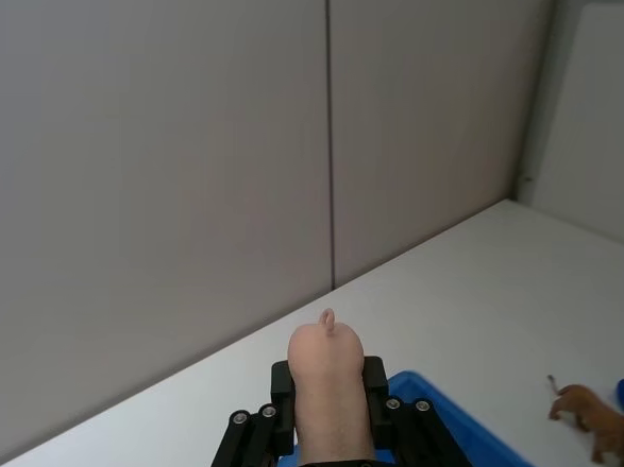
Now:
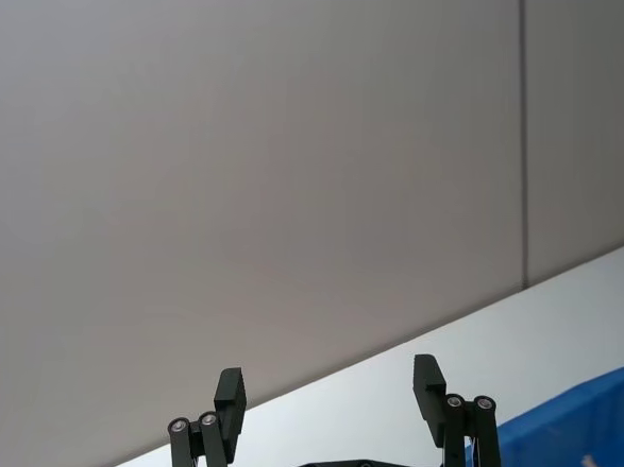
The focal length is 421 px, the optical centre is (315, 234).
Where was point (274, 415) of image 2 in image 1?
[54, 460]
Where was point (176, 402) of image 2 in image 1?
out of view
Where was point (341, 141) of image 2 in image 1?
[132, 144]
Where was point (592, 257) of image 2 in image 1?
[390, 257]
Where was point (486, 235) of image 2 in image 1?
[296, 242]
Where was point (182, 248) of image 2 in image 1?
out of view
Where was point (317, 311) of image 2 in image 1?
[109, 334]
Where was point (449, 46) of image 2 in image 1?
[256, 50]
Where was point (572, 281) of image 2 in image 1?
[372, 281]
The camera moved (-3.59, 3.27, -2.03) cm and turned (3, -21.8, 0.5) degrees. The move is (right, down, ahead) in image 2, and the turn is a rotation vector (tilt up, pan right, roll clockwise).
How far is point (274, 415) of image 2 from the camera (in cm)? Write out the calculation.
Match in image 1: (54, 460)
Lens distortion: small
With the camera's turn undone = (54, 460) rotated by (-3, 21.8, -0.5) degrees = (239, 457)
Shift in y = 457 - 415 = 42 px
Pixels from centre = 457 - 234 = 223 px
Depth = (focal length * move down - pixels from centre * move ahead) / shift = (421 * 3.27 - 223 * (-2.03)) / 42 = (1376.67 - (-452.69)) / 42 = 1829.36 / 42 = 43.6 cm
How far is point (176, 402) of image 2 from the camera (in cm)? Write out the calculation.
Match in image 1: out of view, so can't triangulate
Depth by eye ≈ 41.9 cm
